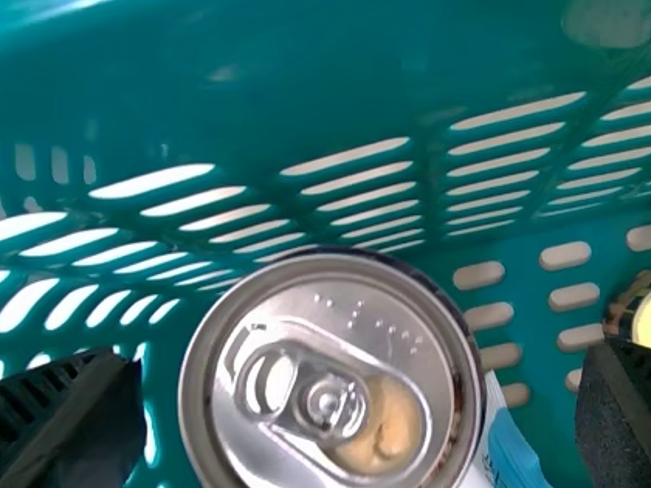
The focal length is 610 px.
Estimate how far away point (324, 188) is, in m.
0.134
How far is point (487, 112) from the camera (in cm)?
10.8
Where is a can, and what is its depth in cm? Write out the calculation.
Position in the image: (330, 394)
Endpoints: (189, 456), (474, 347)
Apparent size = √((474 - 189)² + (456 - 347)²) = 305 px
Physical size ≈ 5.5 cm
Depth = focal length · physical size / apparent size = 610 · 5.5 / 305 = 11.0 cm
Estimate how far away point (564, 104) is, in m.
0.112
